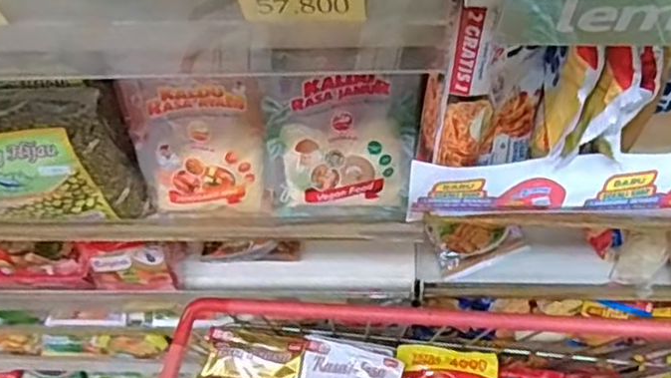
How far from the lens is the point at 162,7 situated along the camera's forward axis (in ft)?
0.918

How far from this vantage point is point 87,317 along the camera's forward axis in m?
0.899

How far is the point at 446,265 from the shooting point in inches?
27.59

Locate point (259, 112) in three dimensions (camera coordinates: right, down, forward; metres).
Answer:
(-0.052, -0.053, 0.450)

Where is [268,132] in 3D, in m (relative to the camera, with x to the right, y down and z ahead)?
(-0.046, -0.040, 0.457)

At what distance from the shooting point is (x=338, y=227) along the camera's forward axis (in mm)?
504

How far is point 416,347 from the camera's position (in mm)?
698

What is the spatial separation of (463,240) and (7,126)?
0.447 meters

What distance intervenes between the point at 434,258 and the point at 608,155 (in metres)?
0.356

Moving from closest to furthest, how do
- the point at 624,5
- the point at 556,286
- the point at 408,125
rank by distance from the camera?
the point at 624,5 → the point at 408,125 → the point at 556,286

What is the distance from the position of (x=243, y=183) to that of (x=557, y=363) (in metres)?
0.478

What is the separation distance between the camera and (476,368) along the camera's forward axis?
691mm

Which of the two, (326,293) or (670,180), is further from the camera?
(326,293)

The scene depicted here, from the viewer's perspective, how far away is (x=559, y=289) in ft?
2.283

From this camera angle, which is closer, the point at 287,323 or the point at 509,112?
the point at 509,112

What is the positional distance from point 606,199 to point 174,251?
18.54 inches

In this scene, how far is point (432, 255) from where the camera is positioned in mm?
704

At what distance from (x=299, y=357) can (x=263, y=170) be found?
280 mm

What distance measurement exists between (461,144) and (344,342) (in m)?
0.372

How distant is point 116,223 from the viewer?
51.4 centimetres

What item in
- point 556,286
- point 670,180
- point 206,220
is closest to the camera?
point 670,180

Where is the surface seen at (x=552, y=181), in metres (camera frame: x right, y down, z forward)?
(0.132, -0.005, 0.385)

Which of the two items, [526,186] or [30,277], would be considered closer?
[526,186]
